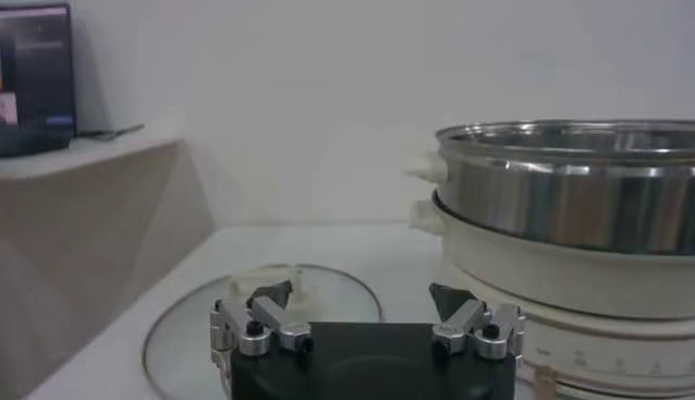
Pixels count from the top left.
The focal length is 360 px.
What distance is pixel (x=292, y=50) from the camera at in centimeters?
68.9 centimeters.
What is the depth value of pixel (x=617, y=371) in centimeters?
28.7 centimeters.
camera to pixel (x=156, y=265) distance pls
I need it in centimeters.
75.1 centimeters.
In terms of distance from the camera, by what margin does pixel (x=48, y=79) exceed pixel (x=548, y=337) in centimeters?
38.9 centimeters.
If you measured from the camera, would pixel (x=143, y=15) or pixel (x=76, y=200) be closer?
Pixel (x=76, y=200).
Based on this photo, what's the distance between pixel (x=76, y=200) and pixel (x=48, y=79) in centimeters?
31.8 centimeters.
